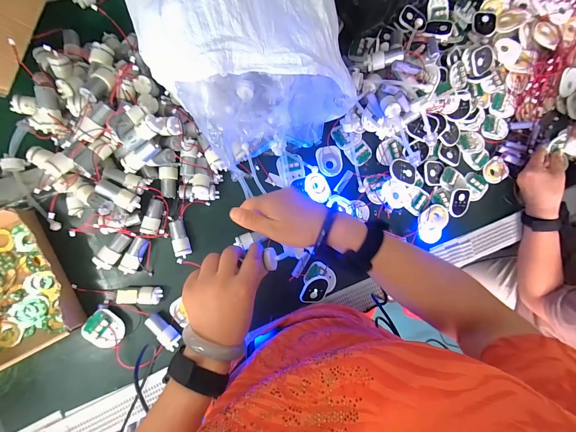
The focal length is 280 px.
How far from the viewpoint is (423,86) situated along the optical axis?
474 millimetres

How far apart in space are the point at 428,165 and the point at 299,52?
341mm

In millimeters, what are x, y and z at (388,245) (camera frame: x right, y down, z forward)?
(125, 36, 341)

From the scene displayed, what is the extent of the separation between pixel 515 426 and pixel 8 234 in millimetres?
665

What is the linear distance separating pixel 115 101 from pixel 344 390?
0.487 metres

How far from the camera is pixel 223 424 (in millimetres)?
209

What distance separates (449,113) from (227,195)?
45.0cm

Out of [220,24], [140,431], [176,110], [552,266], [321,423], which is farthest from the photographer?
[552,266]

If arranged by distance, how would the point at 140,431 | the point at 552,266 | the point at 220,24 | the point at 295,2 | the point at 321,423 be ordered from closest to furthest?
the point at 321,423 → the point at 140,431 → the point at 220,24 → the point at 295,2 → the point at 552,266

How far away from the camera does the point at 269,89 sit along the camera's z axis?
489 mm

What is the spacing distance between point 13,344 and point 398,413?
56.4cm

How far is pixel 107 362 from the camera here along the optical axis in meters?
0.457

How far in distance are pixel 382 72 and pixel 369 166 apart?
17.3cm

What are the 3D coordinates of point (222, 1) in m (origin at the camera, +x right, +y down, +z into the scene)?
(-0.077, -0.252, 0.323)

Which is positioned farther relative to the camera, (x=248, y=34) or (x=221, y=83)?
(x=221, y=83)

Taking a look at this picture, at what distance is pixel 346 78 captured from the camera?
44.7cm

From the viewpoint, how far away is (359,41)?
54.0 centimetres

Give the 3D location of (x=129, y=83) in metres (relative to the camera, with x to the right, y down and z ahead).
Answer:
(-0.245, -0.205, 0.426)

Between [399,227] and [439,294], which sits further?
[399,227]

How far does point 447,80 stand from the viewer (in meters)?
0.530

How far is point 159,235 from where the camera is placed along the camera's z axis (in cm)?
47.3

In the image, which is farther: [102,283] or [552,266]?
[552,266]

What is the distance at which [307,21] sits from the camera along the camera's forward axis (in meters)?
0.377
